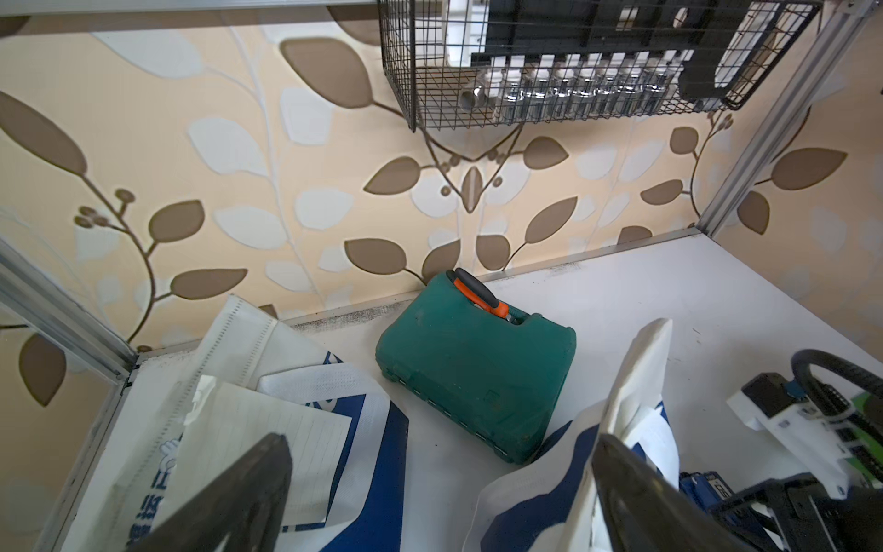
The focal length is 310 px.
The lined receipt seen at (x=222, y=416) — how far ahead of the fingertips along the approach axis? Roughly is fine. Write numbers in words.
sixty-one millimetres
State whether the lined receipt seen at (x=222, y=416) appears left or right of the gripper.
left
